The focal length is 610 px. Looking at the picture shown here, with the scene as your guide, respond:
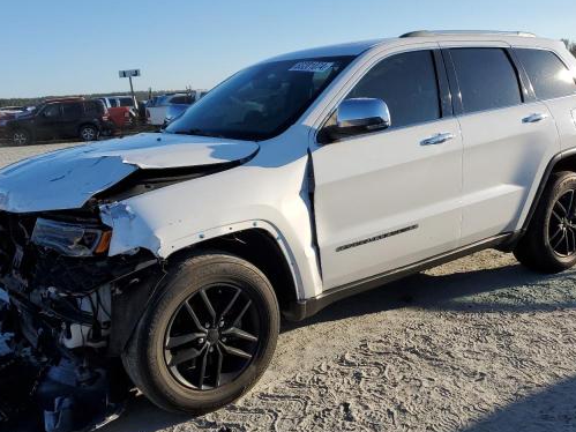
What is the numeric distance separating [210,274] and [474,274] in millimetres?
3007

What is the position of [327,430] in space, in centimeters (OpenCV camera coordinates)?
(20, 108, 306)

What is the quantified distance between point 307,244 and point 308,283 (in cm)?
24

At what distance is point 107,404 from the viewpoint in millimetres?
3184

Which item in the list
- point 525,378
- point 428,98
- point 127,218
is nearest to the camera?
point 127,218

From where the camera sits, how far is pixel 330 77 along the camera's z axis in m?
3.87

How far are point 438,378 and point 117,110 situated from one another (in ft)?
78.9

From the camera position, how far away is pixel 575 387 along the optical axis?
131 inches

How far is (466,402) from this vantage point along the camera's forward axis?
323 centimetres

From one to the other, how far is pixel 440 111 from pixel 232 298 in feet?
6.57

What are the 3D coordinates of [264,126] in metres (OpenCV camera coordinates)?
(-0.14, -0.55, 3.77)

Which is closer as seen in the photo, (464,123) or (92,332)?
(92,332)

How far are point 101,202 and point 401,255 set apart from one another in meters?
2.00

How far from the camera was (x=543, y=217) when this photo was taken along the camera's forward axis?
492 cm

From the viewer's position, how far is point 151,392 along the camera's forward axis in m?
3.04

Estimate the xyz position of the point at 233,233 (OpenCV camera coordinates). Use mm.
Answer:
(-295, 98, 3326)

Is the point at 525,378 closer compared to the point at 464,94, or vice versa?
the point at 525,378

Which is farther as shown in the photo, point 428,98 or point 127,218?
point 428,98

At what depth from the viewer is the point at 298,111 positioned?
3715 millimetres

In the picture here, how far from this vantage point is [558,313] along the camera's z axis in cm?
434

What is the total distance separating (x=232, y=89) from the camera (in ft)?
14.9

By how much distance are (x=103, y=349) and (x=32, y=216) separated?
87cm

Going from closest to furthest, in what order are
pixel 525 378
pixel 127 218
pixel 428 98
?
1. pixel 127 218
2. pixel 525 378
3. pixel 428 98
